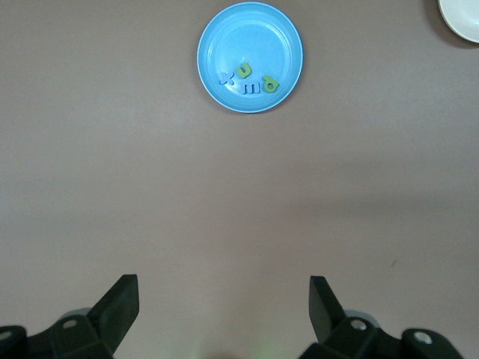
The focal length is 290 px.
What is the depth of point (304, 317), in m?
0.66
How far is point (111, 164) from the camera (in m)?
0.62
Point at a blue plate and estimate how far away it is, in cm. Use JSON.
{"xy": [251, 34], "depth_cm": 55.4}
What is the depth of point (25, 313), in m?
0.69
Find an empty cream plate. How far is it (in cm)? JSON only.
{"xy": [465, 15], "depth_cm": 52.9}
